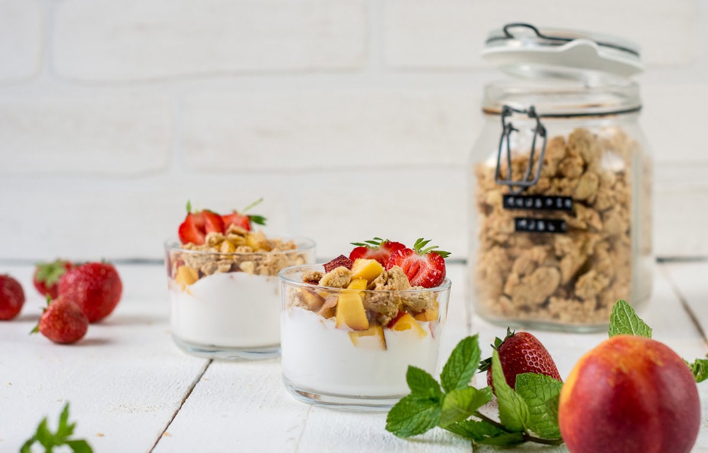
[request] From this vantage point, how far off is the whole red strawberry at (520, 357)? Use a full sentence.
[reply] The camera sees the whole red strawberry at (520, 357) at a depth of 63.6cm.
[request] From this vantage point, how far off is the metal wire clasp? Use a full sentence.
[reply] The camera sees the metal wire clasp at a depth of 81.3cm.
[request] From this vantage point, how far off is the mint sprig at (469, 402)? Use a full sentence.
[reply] The camera sees the mint sprig at (469, 402) at a depth of 57.9cm.
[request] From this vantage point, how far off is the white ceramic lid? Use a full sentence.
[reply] The camera sees the white ceramic lid at a depth of 78.5cm.
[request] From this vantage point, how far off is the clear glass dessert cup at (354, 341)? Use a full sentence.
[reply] The camera sees the clear glass dessert cup at (354, 341) at a depth of 62.9cm.
